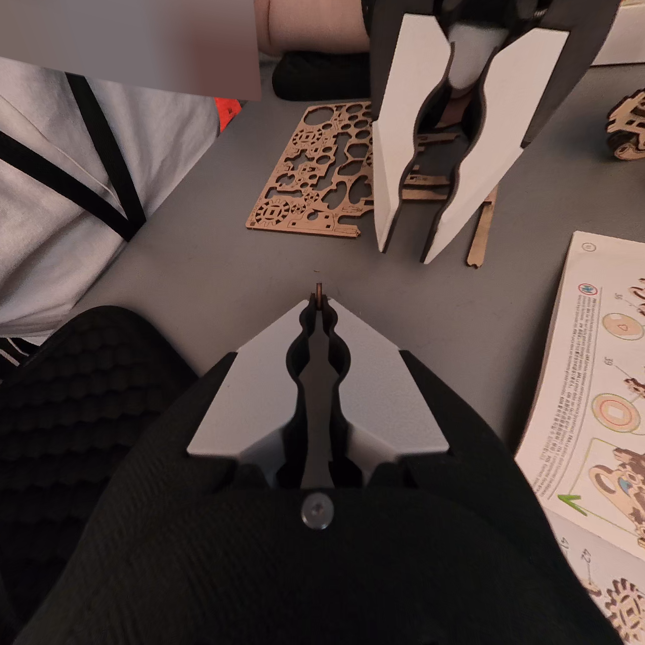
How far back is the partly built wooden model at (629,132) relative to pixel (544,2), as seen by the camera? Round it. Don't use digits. Five centimetres.
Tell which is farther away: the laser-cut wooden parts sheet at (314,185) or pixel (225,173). Pixel (225,173).
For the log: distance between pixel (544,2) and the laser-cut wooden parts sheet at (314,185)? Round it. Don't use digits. Fifteen centimetres.
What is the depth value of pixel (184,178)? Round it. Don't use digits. Twenty-eight centimetres.
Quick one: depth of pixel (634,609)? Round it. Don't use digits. Nine centimetres.
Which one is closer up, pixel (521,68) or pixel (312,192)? Pixel (521,68).
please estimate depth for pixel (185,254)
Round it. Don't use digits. Twenty-three centimetres.
